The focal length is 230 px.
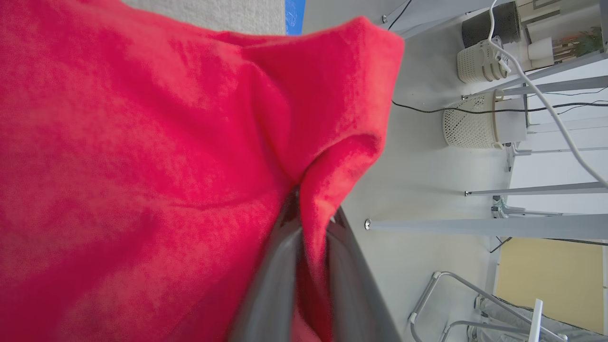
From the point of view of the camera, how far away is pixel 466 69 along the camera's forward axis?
1.312m

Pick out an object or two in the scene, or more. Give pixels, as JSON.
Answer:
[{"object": "garment", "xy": [143, 166]}]
